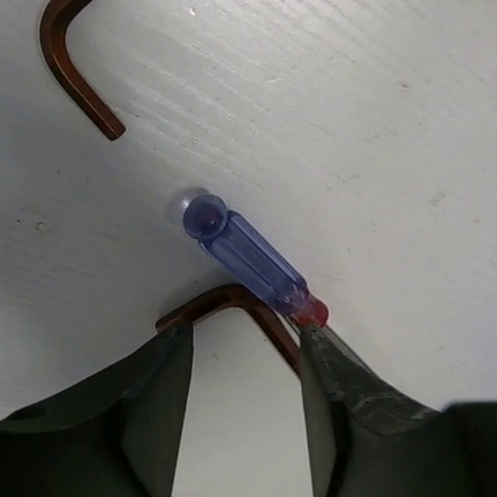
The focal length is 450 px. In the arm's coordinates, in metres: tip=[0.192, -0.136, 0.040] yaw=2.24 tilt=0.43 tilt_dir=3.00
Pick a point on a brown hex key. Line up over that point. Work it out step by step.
Brown hex key: at (235, 302)
Spot straight below the gripper: (224, 286)
Offset right in the picture ~ 0.003 m
Offset up in the picture ~ -0.007 m
Picture right, in the arm's axes = (cos(yaw), sin(yaw)) = (cos(2.24), sin(2.24)) = (-0.620, 0.784)
Picture up, in the arm's axes = (-sin(yaw), cos(yaw)) = (-0.784, -0.620)
Move = offset right * picture right + offset up * picture up = 0.003 * (-0.620, 0.784) + (-0.007) * (-0.784, -0.620) = (0.004, 0.007) m
New position = tip + move = (0.192, -0.136) + (0.004, 0.007) = (0.196, -0.129) m
Distance to move = sqrt(0.004**2 + 0.007**2) = 0.008 m
Lined up before the move (within 0.02 m)? 0.008 < 0.02, so yes
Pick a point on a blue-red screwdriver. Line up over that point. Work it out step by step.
Blue-red screwdriver: at (247, 265)
Spot straight below the gripper: (224, 286)
Offset right in the picture ~ 0.007 m
Offset up in the picture ~ 0.011 m
Picture right, in the arm's axes = (cos(yaw), sin(yaw)) = (cos(2.24), sin(2.24)) = (-0.620, 0.784)
Picture up, in the arm's axes = (-sin(yaw), cos(yaw)) = (-0.784, -0.620)
Move = offset right * picture right + offset up * picture up = 0.007 * (-0.620, 0.784) + 0.011 * (-0.784, -0.620) = (-0.013, -0.001) m
New position = tip + move = (0.192, -0.136) + (-0.013, -0.001) = (0.179, -0.137) m
Distance to move = sqrt((-0.013)**2 + (-0.001)**2) = 0.013 m
Lined up before the move (within 0.02 m)? 0.013 < 0.02, so yes
